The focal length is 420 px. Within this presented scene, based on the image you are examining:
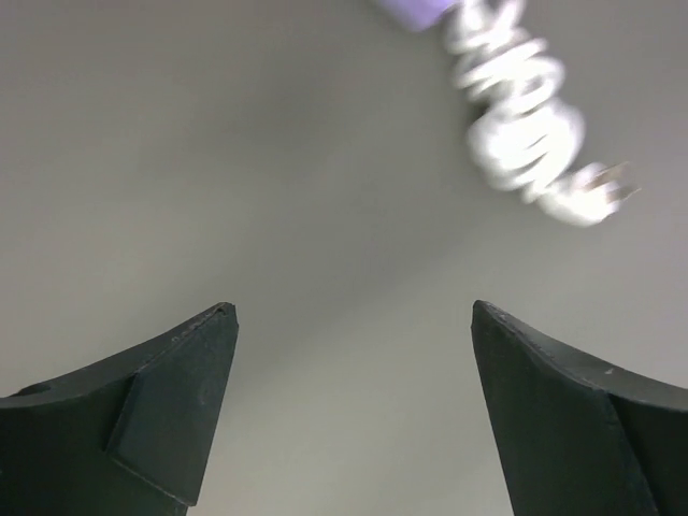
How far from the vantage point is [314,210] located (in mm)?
259

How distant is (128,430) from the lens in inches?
3.16

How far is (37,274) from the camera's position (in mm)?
223

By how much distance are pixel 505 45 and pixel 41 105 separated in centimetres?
25.3

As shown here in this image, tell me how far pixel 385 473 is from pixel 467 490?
0.076m

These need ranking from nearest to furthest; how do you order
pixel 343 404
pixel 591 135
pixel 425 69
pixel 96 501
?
pixel 96 501 → pixel 425 69 → pixel 343 404 → pixel 591 135

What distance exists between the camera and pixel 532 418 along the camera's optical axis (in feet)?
0.318

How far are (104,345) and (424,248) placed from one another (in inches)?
8.02

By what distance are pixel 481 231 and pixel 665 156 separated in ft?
0.571

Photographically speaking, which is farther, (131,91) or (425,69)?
(425,69)

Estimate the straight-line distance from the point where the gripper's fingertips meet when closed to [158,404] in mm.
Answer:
73

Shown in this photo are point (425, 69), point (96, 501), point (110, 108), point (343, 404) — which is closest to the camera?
point (96, 501)

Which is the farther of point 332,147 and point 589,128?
point 589,128

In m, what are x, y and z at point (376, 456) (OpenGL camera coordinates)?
(0.020, -0.142, -0.301)

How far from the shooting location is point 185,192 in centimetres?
23.7

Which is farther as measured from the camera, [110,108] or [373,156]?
[373,156]

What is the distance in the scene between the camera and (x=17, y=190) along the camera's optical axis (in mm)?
214

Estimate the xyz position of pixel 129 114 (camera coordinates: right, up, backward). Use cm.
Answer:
(-11.8, 7.7, -22.2)

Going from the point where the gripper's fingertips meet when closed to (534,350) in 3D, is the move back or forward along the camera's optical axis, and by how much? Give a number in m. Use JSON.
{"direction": "back", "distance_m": 0.051}

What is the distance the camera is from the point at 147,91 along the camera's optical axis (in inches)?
8.78

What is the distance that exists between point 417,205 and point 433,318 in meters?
0.080

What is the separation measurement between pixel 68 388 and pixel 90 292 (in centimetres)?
18.1

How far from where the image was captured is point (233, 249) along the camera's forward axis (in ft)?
0.818

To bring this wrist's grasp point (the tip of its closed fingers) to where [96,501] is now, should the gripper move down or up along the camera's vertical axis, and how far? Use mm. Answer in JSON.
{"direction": "down", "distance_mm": 24}

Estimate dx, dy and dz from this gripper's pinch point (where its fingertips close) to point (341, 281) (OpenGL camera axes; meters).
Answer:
(-0.006, 0.005, -0.122)

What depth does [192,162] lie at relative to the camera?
0.771 feet

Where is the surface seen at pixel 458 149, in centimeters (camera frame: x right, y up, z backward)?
(7.2, 7.2, -27.9)
